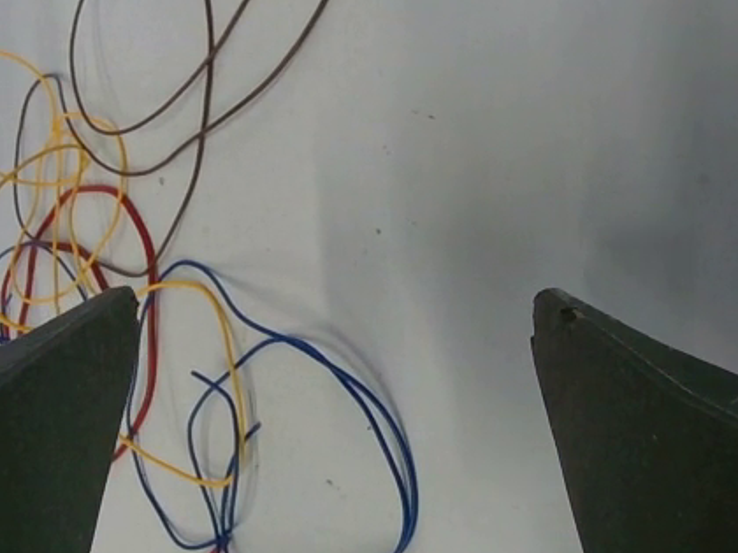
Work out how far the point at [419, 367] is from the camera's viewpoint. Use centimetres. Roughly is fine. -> 20 centimetres
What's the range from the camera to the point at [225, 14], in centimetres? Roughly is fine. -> 25 centimetres
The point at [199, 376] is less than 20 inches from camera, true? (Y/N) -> Y
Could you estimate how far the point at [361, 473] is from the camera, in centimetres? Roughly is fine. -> 22 centimetres
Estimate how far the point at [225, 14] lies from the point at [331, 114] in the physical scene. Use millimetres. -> 71 millimetres
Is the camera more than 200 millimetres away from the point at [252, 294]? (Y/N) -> Y
